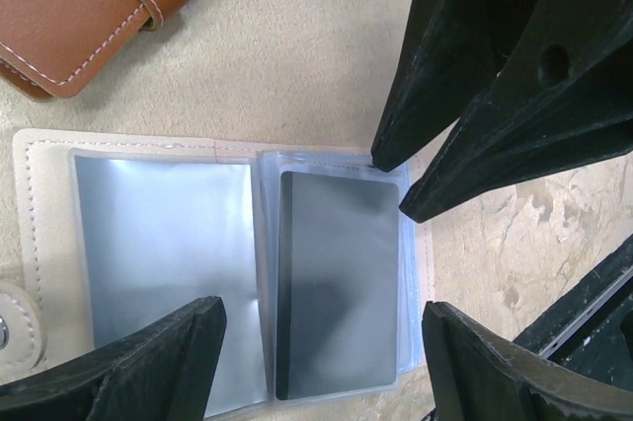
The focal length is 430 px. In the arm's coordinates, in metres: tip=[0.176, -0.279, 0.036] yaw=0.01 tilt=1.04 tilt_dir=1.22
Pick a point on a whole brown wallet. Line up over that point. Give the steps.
Whole brown wallet: pixel (45, 41)
Going straight down, the gripper lands at: (305, 307)
Gap right in the image ~ -0.084 m
Gap up in the image ~ 0.075 m
Image right, in the arm's axes = (cos(yaw), sin(yaw)) = (cos(0.01), sin(0.01)) = (1.000, 0.010)
Image up, in the arm's axes = (-sin(yaw), cos(yaw)) = (-0.010, 1.000)
Move = gap right * image right + gap up * image up = -0.084 * (1.000, 0.010) + 0.075 * (-0.010, 1.000) = (-0.085, 0.074) m
New position = tip + move = (0.176, -0.279) + (-0.085, 0.074) = (0.091, -0.205) m
Length of the move = sqrt((-0.085)**2 + 0.074**2) = 0.113 m
Already lined up (within 0.02 m)? 0.113 >= 0.02, so no
